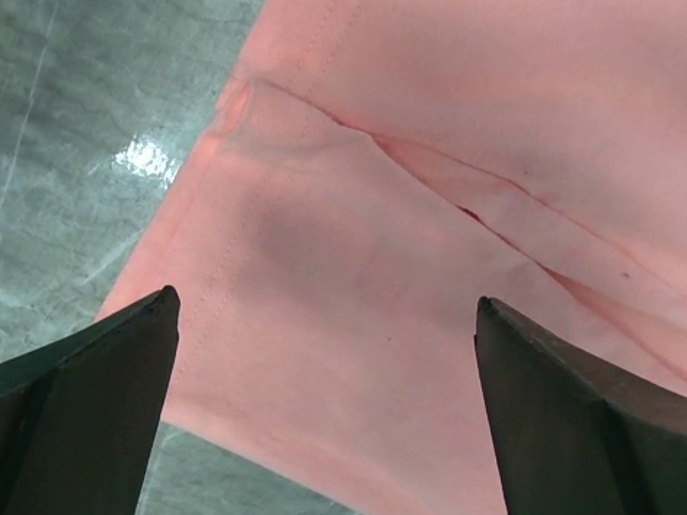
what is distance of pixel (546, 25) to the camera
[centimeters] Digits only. 16.8
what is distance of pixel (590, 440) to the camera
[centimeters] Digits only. 7.9
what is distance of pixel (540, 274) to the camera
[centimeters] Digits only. 19.8
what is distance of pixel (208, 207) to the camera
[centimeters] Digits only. 19.2
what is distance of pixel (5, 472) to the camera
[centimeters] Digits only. 7.7
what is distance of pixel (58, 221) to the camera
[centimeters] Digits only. 19.5
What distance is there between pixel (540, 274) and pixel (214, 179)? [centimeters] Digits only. 11.6
